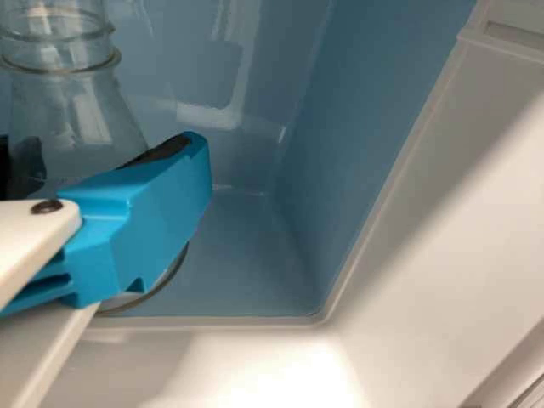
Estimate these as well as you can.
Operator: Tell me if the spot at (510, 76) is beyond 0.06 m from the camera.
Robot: yes
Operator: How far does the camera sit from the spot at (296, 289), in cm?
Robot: 22.5 cm
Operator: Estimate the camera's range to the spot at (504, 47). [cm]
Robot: 12.2 cm
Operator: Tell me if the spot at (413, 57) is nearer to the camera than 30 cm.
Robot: yes
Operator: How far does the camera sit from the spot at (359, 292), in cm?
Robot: 18.4 cm
